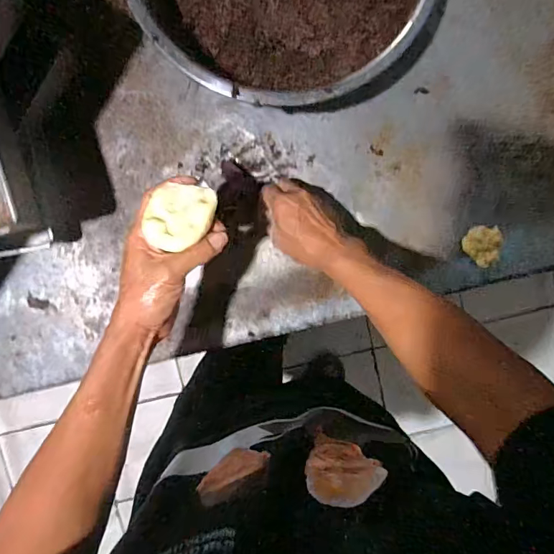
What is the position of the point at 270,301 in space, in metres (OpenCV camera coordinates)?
(-0.009, 0.035, 0.629)

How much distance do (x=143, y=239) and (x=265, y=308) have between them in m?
0.26

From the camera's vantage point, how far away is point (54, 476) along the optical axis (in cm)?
36.7

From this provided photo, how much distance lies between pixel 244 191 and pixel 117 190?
170mm

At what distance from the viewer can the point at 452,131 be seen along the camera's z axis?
0.61 metres

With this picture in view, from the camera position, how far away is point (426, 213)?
624 mm

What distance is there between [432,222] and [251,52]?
0.33 m

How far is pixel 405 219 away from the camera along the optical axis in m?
0.62

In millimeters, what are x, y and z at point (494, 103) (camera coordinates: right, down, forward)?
(298, -237, 613)

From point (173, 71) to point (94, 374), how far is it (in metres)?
0.40

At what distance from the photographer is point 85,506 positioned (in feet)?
1.21

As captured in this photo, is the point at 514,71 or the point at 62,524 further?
the point at 514,71

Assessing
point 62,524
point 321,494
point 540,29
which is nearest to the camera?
point 321,494

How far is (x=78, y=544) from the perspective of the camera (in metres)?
0.36

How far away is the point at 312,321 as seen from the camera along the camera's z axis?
2.089 feet

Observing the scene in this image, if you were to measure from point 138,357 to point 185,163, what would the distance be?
0.977ft

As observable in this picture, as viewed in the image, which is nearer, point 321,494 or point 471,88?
point 321,494

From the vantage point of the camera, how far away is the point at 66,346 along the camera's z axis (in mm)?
630

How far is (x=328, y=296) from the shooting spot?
0.63 metres

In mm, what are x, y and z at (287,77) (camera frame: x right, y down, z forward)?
(13, -255, 574)

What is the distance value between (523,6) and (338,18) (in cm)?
26.4

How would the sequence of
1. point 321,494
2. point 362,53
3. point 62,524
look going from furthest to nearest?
point 362,53, point 62,524, point 321,494

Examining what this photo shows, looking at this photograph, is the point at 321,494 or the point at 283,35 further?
the point at 283,35
